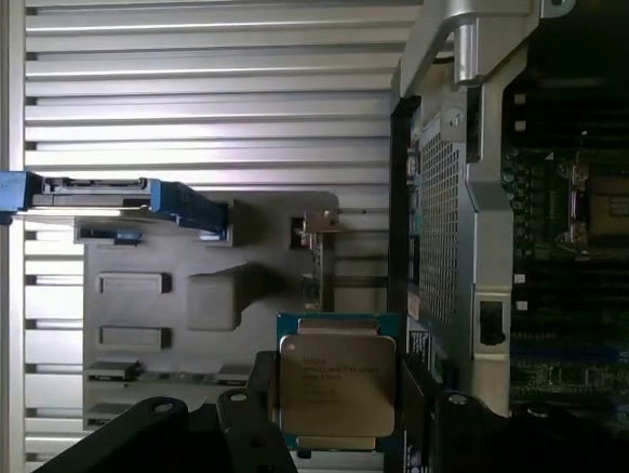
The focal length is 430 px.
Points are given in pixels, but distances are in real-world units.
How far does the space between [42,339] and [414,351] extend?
324 millimetres

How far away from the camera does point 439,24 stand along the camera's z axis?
0.208m

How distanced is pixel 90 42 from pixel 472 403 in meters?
0.417

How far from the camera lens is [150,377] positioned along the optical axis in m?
0.348

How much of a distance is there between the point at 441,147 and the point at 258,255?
6.86 inches

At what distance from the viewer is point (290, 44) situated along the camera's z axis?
366 mm

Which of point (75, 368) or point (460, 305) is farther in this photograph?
point (75, 368)

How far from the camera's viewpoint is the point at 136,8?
1.219ft

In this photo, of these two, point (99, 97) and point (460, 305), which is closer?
point (460, 305)

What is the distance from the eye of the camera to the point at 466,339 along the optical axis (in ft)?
0.653

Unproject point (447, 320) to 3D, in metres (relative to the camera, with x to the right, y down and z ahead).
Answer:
(0.072, 0.045, 0.230)

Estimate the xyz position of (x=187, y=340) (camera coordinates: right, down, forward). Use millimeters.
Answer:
(-108, 88, 356)

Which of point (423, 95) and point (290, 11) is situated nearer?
point (423, 95)

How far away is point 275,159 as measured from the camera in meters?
0.365

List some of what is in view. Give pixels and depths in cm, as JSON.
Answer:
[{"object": "cpu", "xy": [336, 383], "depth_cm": 13.8}]

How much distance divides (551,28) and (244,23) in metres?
0.252

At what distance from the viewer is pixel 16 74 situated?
1.223ft

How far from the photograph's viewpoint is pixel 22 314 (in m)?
0.369
